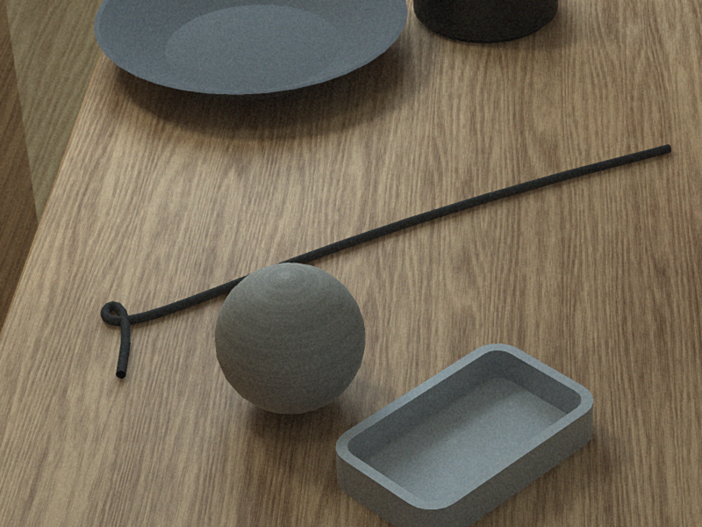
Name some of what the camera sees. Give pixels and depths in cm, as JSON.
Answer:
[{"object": "ball", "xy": [290, 338], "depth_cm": 88.2}]

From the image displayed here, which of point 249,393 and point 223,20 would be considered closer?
point 249,393

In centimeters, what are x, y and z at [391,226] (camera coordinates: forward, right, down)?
(103.7, 2.0, -1.9)

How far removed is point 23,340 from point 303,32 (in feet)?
1.021

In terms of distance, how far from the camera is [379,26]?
3.880 feet

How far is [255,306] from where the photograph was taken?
889 mm

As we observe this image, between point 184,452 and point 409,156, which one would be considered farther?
point 409,156

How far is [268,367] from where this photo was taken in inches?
34.86

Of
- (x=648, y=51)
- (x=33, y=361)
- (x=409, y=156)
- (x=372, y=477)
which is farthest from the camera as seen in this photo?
(x=648, y=51)

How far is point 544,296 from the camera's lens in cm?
99.1

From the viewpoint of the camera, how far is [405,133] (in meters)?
1.117

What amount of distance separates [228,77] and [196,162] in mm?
83

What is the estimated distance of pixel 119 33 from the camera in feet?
3.882

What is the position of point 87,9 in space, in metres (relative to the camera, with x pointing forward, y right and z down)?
(2.975, -0.379, -0.365)

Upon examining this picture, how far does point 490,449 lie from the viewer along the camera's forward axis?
2.939 ft

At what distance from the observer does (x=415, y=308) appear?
987 millimetres

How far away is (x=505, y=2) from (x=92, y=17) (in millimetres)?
1847

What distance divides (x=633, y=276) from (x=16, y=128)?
111.3cm
